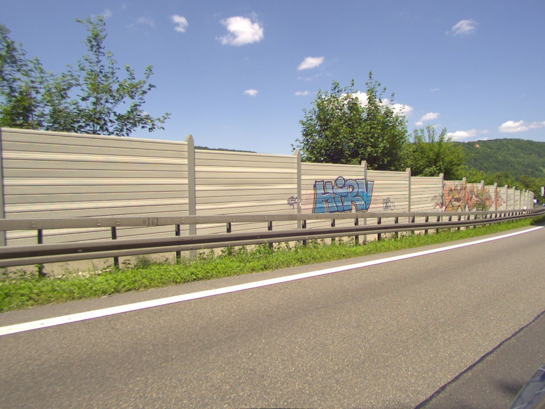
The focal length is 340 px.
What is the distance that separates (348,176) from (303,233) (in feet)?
15.5

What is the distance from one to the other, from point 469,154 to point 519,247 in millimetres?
12919

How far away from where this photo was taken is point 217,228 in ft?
31.6

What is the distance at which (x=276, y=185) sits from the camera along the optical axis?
1098 centimetres

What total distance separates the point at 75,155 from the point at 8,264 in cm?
275

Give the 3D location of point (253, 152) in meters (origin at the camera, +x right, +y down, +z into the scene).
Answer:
(-0.58, -1.53, 10.33)

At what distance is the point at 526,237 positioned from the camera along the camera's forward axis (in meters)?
15.5

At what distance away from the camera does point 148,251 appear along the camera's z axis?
22.2 feet

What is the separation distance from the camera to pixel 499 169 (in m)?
36.6

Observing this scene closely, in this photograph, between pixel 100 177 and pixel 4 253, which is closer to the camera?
pixel 4 253

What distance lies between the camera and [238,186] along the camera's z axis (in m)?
10.0

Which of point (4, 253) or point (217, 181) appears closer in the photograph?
point (4, 253)

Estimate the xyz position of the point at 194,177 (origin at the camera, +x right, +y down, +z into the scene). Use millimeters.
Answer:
(-2083, -690, 9059)

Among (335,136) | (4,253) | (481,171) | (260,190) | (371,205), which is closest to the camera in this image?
(4,253)

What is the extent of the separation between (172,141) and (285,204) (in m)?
4.24

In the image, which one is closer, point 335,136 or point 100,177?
point 100,177

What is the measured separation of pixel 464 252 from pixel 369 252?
9.71 ft

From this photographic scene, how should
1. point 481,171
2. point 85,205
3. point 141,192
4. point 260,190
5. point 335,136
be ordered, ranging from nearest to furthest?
point 85,205 < point 141,192 < point 260,190 < point 335,136 < point 481,171

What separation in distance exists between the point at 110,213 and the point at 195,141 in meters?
2.74

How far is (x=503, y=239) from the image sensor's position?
48.4 ft

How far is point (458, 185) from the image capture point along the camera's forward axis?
2097 cm

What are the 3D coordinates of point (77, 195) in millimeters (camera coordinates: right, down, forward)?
(-4223, -191, 7398)

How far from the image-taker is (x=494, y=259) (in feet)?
30.4
